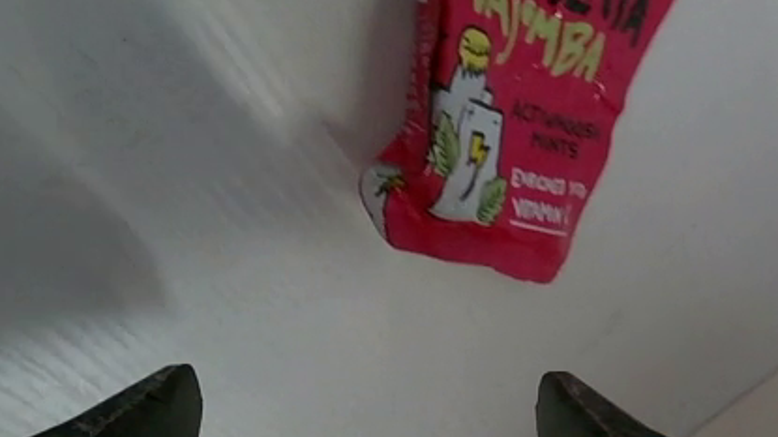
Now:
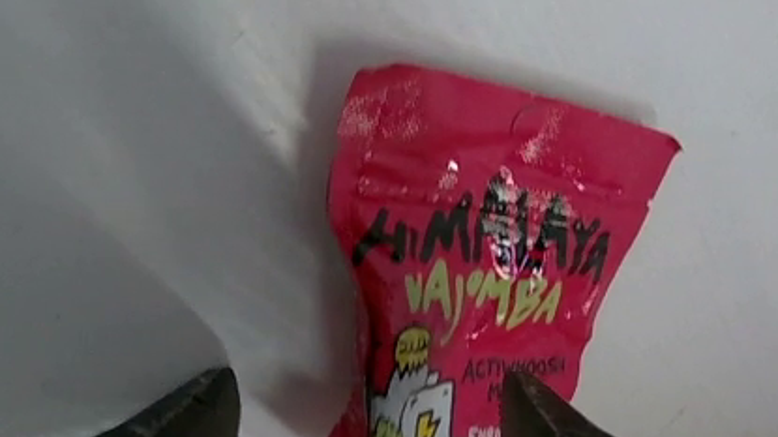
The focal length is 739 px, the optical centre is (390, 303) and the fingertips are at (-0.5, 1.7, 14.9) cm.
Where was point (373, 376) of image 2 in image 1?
[436, 70]
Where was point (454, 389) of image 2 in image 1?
[503, 121]
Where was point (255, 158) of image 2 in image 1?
out of view
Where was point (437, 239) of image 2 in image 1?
out of view
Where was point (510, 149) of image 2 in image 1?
out of view
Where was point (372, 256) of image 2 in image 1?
out of view
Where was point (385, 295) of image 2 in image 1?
out of view
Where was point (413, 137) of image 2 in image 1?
out of view
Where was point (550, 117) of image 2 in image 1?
out of view
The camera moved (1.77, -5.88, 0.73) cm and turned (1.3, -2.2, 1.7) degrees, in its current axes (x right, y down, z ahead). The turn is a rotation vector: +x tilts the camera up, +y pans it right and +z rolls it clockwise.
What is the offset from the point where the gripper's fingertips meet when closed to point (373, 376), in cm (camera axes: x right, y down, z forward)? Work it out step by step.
In image 1: (436, 70)
Lens distortion: small
Without the rotation = (436, 70) rotated by (-1.3, 2.2, -1.7) degrees = (457, 86)
Disparity in y = 86 - 376 = -290 px
Pixels from centre = 86 - 303 = -217 px
Depth = (focal length · move down - pixels from centre · move ahead) / disparity = (739 · (-5.88) - (-217) · 0.73) / (-290) = (-4345.32 - (-158.41)) / (-290) = -4186.91 / (-290) = 14.4 cm
Right of the camera = (x - centre x) · depth / focal length = (373 - 390) · 14.4 / 739 = -0.3 cm
Down from the camera = (y - centre y) · depth / focal length = (376 - 303) · 14.4 / 739 = 1.4 cm
Offset = (right, down, depth) - fingertips = (-0.3, 1.4, 14.4) - (-0.5, 1.7, 14.9) = (0.2, -0.3, -0.5) cm
Would closing now pinch that exact spot? yes
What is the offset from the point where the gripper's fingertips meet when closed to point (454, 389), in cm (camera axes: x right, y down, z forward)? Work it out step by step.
In image 1: (503, 121)
Lens distortion: small
Without the rotation = (503, 121) rotated by (-1.3, 2.2, -1.7) degrees = (526, 134)
Disparity in y = 134 - 389 = -255 px
Pixels from centre = 134 - 303 = -169 px
Depth = (focal length · move down - pixels from centre · move ahead) / disparity = (739 · (-5.88) - (-169) · 0.73) / (-255) = (-4345.32 - (-123.37)) / (-255) = -4221.95 / (-255) = 16.6 cm
Right of the camera = (x - centre x) · depth / focal length = (454 - 390) · 16.6 / 739 = 1.4 cm
Down from the camera = (y - centre y) · depth / focal length = (389 - 303) · 16.6 / 739 = 1.9 cm
Offset = (right, down, depth) - fingertips = (1.4, 1.9, 16.6) - (-0.5, 1.7, 14.9) = (1.9, 0.2, 1.7) cm
Would closing now pinch that exact spot? maybe
